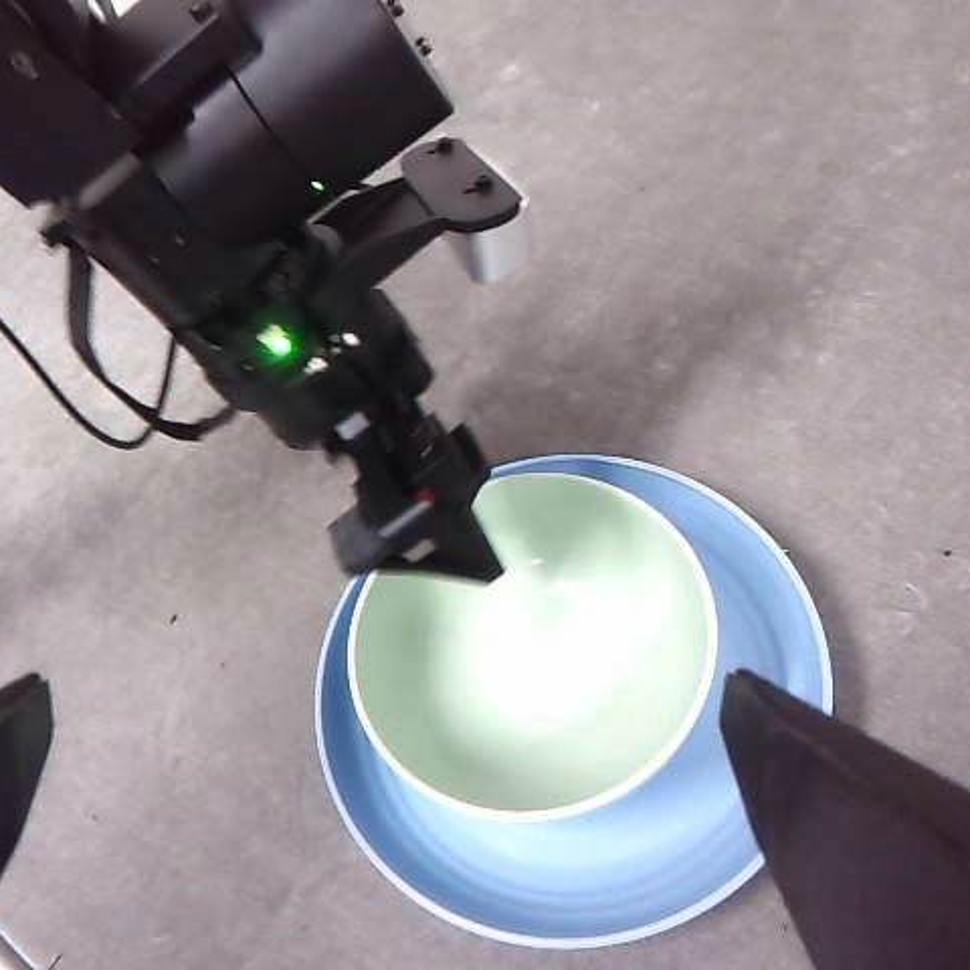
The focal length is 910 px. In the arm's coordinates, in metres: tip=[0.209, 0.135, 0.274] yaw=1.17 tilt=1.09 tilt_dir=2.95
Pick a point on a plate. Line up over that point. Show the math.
Plate: at (686, 833)
Where the gripper would land: below the picture
Gap right in the picture ≈ 0.021 m
Gap up in the picture ≈ 0.055 m
Picture right, in the arm's axes = (cos(yaw), sin(yaw)) = (cos(1.17), sin(1.17)) = (0.390, 0.921)
Picture up, in the arm's axes = (-sin(yaw), cos(yaw)) = (-0.921, 0.390)
Move = gap right * picture right + gap up * picture up = 0.021 * (0.390, 0.921) + 0.055 * (-0.921, 0.390) = (-0.042, 0.041) m
Goal = tip + move = (0.209, 0.135) + (-0.042, 0.041) = (0.167, 0.176) m
Distance to move = sqrt((-0.042)^2 + 0.041^2) = 0.059 m
Lined up before the move (within 0.02 m)? 0.059 >= 0.02, so no
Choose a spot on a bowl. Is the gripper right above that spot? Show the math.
Bowl: at (532, 647)
Where the gripper would land: below the picture
Gap right in the picture ≈ -0.025 m
Gap up in the picture ≈ 0.134 m
Picture right, in the arm's axes = (cos(yaw), sin(yaw)) = (cos(1.17), sin(1.17)) = (0.390, 0.921)
Picture up, in the arm's axes = (-sin(yaw), cos(yaw)) = (-0.921, 0.390)
Move = gap right * picture right + gap up * picture up = -0.025 * (0.390, 0.921) + 0.134 * (-0.921, 0.390) = (-0.133, 0.029) m
Goal = tip + move = (0.209, 0.135) + (-0.133, 0.029) = (0.076, 0.164) m
Distance to move = sqrt((-0.133)^2 + 0.029^2) = 0.136 m
Lined up (within 0.02 m)? 0.136 >= 0.02, so no
